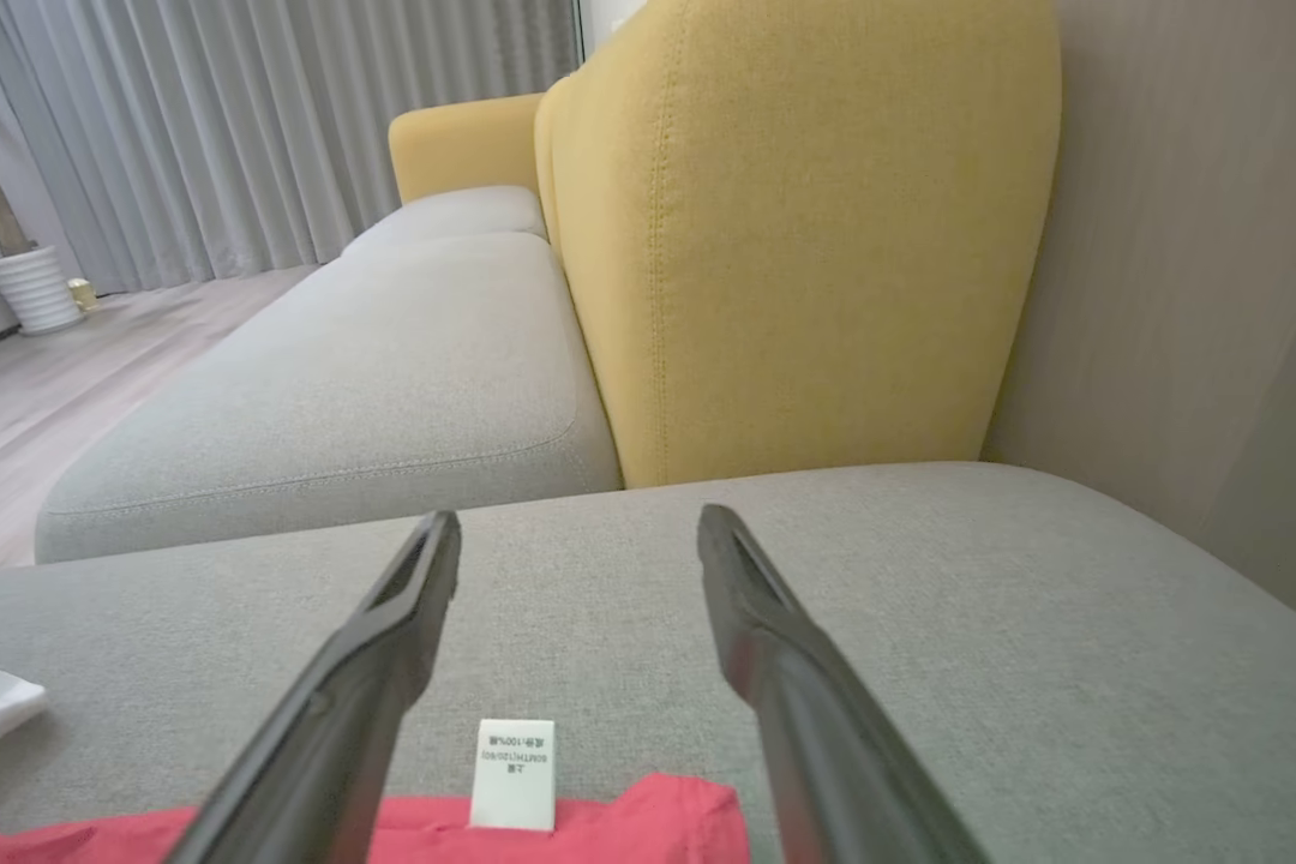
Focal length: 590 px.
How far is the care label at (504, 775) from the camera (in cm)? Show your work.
Actual size ≈ 2.7 cm
Edges: (474, 774), (555, 777)
Apparent size = √((555 - 474)² + (777 - 774)²) = 81 px
Depth = focal length × actual size / apparent size = 590 × 2.7 / 81 = 19.7 cm
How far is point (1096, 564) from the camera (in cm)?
28.2
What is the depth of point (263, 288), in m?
2.984
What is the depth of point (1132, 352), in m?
0.377
